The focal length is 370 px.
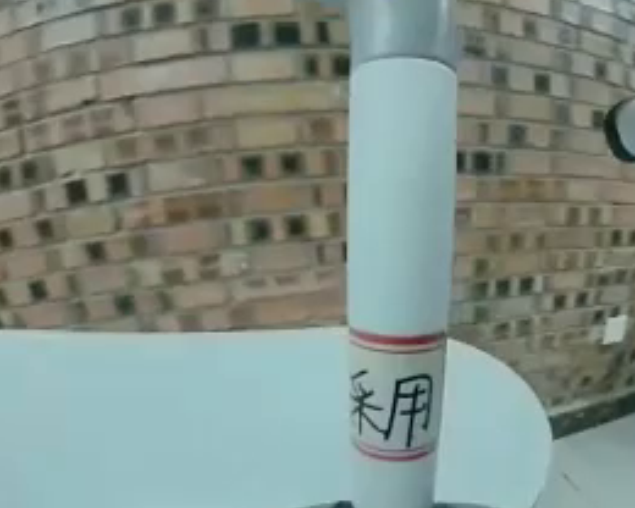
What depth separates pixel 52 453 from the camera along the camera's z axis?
647 mm

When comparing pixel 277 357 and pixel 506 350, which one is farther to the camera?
pixel 506 350

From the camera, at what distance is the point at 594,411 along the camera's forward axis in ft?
3.11

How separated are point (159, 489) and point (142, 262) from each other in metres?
0.48

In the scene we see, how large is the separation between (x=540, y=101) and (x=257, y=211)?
659mm

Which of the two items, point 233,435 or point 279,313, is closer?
point 233,435

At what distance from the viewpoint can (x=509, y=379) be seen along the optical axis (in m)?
0.55

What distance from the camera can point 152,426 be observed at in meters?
0.69

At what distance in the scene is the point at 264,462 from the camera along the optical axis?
0.67 metres

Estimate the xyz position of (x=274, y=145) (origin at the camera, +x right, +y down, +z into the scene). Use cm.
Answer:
(-8.2, -20.6, 71.2)

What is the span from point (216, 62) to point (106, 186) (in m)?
0.31

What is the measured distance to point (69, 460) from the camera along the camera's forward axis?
65.3 centimetres

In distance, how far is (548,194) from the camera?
2.551ft

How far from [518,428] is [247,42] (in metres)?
0.80

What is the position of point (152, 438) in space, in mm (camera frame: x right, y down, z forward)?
(-354, 364, 689)

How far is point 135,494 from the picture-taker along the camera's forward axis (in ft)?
2.20

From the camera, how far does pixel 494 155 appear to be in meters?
0.75

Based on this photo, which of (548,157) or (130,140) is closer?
(130,140)

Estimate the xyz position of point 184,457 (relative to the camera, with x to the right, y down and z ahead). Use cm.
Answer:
(-29.0, 40.7, 68.4)

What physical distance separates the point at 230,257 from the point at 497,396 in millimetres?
568

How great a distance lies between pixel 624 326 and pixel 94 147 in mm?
1455
